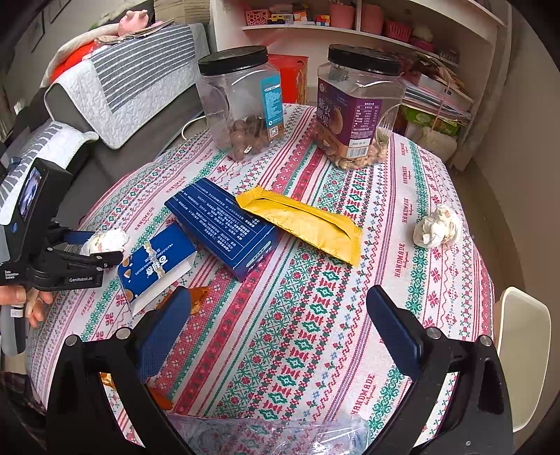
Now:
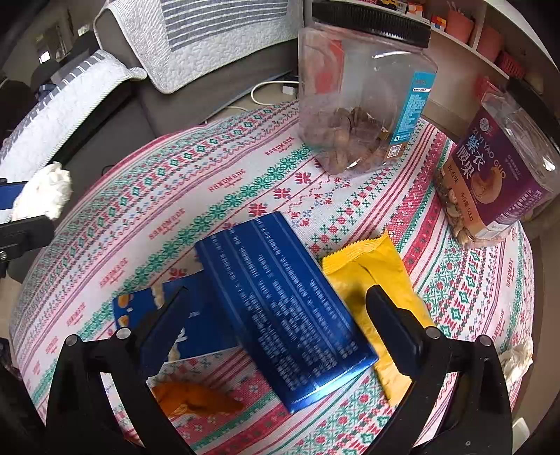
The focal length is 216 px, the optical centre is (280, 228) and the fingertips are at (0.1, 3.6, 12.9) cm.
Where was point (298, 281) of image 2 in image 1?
[218, 200]
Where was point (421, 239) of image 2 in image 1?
[306, 174]
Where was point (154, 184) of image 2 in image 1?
[130, 202]
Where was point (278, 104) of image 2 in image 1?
[199, 132]
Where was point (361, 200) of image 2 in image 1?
[258, 166]
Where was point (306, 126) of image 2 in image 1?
[217, 139]
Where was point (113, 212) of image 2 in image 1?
[106, 227]
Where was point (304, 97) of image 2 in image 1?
[211, 122]
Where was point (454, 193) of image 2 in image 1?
[325, 140]
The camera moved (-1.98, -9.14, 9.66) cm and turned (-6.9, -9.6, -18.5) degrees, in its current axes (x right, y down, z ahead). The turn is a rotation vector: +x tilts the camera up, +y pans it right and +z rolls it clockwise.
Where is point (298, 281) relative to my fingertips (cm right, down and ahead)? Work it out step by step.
Match in image 1: (218, 200)
Lens distortion: small
Corrected for the turn = (218, 200) rotated by (6.9, 9.6, 18.5) degrees = (270, 162)
Shift in y = 162 - 281 = -119 px
Pixels from centre = 162 - 228 = -66 px
Depth = (focal length × move down - pixels from centre × move ahead) / shift = (216 × (-9.14) - (-66) × 9.66) / (-119) = (-1974.24 - (-637.56)) / (-119) = -1336.68 / (-119) = 11.2 cm
Right of the camera = (x - centre x) × depth / focal length = (298 - 280) × 11.2 / 216 = 0.9 cm
Down from the camera = (y - centre y) × depth / focal length = (281 - 228) × 11.2 / 216 = 2.7 cm
From the fingertips = (right, down, depth) - fingertips = (0.9, 2.7, 11.2) - (0.1, 3.6, 12.9) = (0.8, -0.9, -1.7) cm
Between the fingers? maybe
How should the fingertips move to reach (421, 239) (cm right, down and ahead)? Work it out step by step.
Match in image 1: (306, 174)
Lens distortion: large, but it mostly cancels out here
Corrected for the turn = (306, 174) rotated by (6.9, 9.6, 18.5) degrees = (367, 161)
Shift in y = 161 - 239 = -78 px
Pixels from centre = 161 - 228 = -67 px
Depth = (focal length × move down - pixels from centre × move ahead) / shift = (216 × (-9.14) - (-67) × 9.66) / (-78) = (-1974.24 - (-647.22)) / (-78) = -1327.02 / (-78) = 17.0 cm
Right of the camera ≈ 13.3 cm
Down from the camera ≈ 1.1 cm
From the fingertips = (right, down, depth) - fingertips = (13.3, 1.1, 17.0) - (0.1, 3.6, 12.9) = (13.2, -2.5, 4.1) cm
Between the fingers? no
